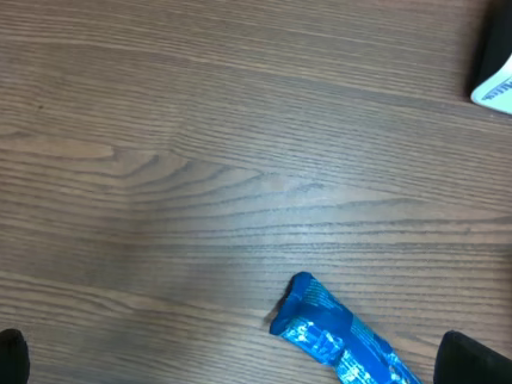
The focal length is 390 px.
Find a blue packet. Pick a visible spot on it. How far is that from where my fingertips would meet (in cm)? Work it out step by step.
Where the fingertips would meet: at (222, 353), depth ≈ 9.5 cm
Blue packet: at (316, 323), depth ≈ 30.7 cm
Forward = object depth − fingertip depth = 30.7 − 9.5 = 21.2 cm
Right of the fingertips ≈ 7.2 cm
Down from the fingertips ≈ 5.1 cm
Total distance = √(forward² + right² + down²) = √(21.2² + 7.2² + 5.1²) = 23.0 cm
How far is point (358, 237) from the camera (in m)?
0.344
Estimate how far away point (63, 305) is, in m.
0.331
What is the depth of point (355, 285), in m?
0.342
